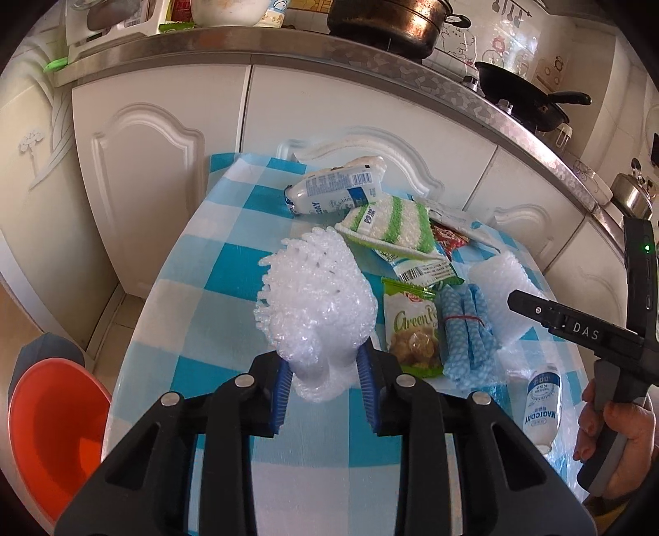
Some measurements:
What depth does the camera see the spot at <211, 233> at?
8.5 inches
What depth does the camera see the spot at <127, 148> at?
12.4 inches
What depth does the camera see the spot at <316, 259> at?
4.8 inches
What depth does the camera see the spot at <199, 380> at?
5.1 inches
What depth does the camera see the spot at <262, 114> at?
12.2 inches
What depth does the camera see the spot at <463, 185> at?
15.3 inches
